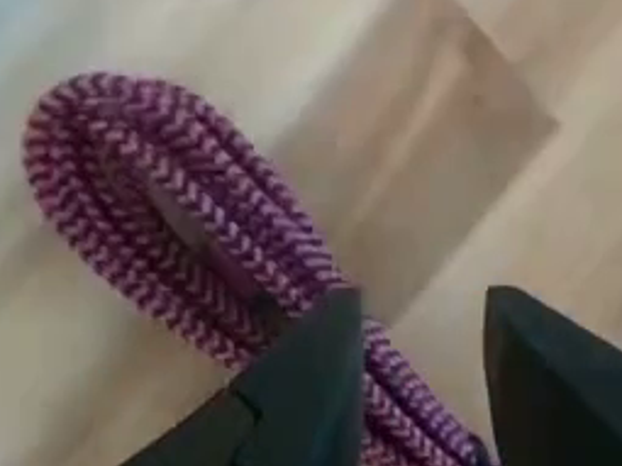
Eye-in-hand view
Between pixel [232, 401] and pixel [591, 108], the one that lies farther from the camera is pixel [591, 108].
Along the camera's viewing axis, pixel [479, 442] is 0.133 m out.
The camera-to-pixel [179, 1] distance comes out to 0.115 m.
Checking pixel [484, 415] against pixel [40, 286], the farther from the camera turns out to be pixel [484, 415].
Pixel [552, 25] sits 0.135 m from the camera.
